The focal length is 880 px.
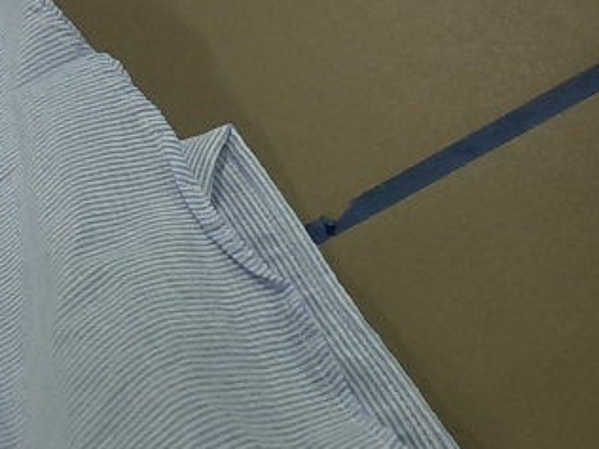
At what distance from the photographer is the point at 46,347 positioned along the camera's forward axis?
1.048 feet

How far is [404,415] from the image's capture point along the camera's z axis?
0.918 feet

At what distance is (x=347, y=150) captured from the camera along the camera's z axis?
33.6 centimetres

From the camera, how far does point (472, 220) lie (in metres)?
0.308

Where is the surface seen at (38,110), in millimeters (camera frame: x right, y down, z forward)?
(-115, -50, 384)

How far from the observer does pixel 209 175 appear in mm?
337

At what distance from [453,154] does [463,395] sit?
0.290ft

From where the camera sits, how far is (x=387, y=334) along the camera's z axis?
30.1 centimetres

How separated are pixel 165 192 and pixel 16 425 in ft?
0.344

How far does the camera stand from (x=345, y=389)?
0.938 ft

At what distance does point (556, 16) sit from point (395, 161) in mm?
80

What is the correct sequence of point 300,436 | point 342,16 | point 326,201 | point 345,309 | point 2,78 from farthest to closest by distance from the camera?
1. point 2,78
2. point 342,16
3. point 326,201
4. point 345,309
5. point 300,436

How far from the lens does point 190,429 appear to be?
0.895 ft

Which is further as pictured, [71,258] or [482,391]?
[71,258]

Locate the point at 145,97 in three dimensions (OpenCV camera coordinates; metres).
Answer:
(-0.065, -0.053, 0.367)

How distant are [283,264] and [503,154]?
0.285 feet

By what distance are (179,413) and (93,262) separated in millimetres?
78

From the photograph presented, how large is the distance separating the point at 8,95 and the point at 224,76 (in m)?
0.105

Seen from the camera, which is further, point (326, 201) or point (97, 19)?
point (97, 19)

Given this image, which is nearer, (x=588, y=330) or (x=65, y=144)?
(x=588, y=330)

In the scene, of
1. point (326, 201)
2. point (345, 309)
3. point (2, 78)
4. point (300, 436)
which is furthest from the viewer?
point (2, 78)

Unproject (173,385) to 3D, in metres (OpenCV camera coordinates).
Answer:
(-0.041, 0.053, 0.285)

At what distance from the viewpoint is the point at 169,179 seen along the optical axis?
0.340 m
